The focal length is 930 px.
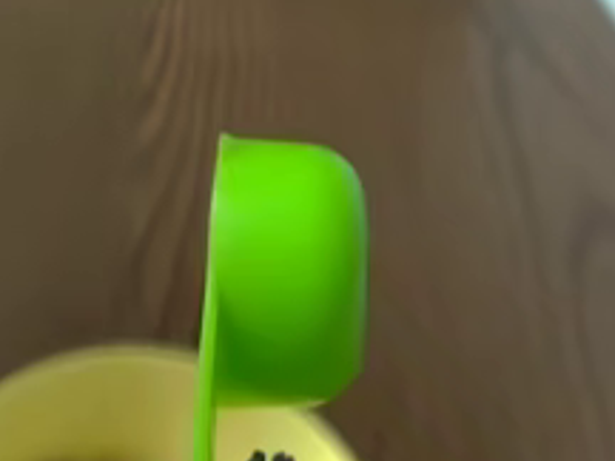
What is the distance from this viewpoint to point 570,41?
2.211 feet

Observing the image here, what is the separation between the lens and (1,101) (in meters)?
0.478

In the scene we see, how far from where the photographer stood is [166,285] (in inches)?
15.82

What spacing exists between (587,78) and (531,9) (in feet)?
0.298

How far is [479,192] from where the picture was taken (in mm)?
509

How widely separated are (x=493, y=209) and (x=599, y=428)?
140mm

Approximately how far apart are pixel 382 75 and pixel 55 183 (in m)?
0.232

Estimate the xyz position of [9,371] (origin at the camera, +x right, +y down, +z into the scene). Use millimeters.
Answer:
(-116, 55, 348)

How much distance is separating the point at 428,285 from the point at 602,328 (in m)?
0.081

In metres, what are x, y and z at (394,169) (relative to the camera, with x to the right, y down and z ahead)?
(0.045, -0.033, 0.509)

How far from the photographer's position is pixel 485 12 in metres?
0.679

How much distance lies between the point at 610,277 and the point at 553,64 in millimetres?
212

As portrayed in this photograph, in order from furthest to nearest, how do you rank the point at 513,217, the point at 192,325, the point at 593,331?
1. the point at 513,217
2. the point at 593,331
3. the point at 192,325

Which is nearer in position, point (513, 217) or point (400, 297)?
point (400, 297)

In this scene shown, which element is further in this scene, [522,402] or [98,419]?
[522,402]

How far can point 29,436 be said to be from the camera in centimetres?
25.5

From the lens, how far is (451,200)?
49.7 centimetres

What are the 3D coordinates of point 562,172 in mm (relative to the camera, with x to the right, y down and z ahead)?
(140, -32, 541)

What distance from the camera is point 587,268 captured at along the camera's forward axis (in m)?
0.477

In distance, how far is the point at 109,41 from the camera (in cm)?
54.5

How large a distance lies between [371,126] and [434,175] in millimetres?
48

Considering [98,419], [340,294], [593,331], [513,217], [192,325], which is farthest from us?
[513,217]

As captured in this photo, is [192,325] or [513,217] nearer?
[192,325]
